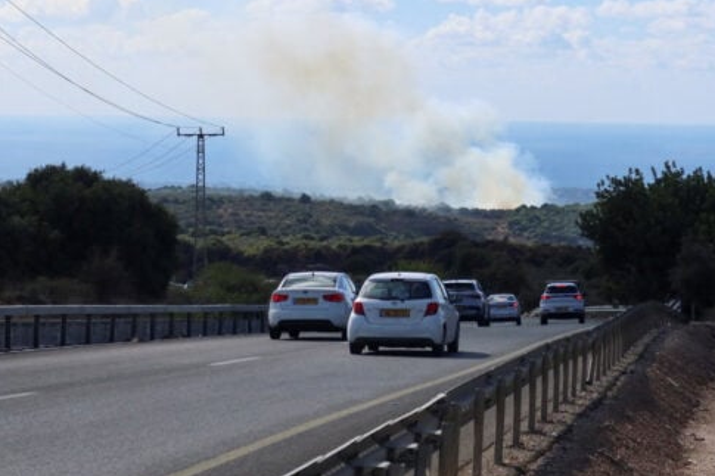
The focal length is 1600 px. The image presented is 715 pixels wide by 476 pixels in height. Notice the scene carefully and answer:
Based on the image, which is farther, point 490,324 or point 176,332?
point 490,324

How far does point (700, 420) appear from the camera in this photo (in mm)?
24416

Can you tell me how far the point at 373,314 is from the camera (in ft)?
91.7

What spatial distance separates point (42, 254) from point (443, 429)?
6589 cm

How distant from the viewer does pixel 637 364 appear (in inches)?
1120

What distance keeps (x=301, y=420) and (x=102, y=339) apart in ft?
59.8

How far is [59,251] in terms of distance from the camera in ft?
253

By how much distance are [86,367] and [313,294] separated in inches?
455

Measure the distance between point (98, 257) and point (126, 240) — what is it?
21.4 ft

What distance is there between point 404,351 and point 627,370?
5109mm

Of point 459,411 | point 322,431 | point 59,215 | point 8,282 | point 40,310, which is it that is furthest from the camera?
point 59,215

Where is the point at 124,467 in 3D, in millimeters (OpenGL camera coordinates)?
(-1821, -1797, -12608)

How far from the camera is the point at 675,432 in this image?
2160 centimetres

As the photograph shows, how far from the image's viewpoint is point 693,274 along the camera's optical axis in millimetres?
72984

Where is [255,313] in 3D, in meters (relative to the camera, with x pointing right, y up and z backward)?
(-2.96, -2.18, -46.68)

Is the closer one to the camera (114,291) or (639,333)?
(639,333)

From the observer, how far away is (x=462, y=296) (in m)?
55.0

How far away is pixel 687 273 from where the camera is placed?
240 feet

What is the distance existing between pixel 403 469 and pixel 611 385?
1525 cm

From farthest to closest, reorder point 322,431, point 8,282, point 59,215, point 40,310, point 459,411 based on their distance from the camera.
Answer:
point 59,215 → point 8,282 → point 40,310 → point 322,431 → point 459,411

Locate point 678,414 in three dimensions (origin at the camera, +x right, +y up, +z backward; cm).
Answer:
(483, -266, -2402)

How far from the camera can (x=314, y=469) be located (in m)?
7.64
